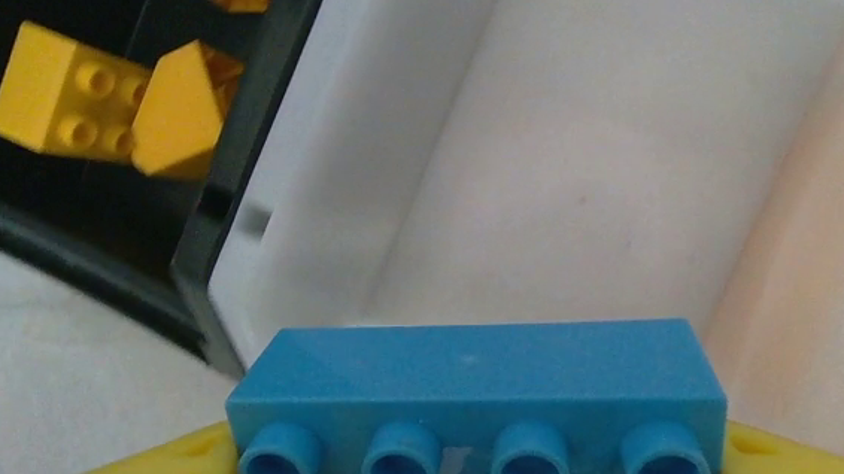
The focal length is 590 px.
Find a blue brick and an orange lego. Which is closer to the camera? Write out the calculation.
Blue brick: at (524, 453), depth: about 7.0 cm
Orange lego: at (69, 96), depth: about 16.3 cm
Comparison: 7.0 < 16.3
Closer: blue brick
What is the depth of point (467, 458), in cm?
7.6
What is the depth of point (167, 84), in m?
0.172
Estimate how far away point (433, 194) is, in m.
0.191
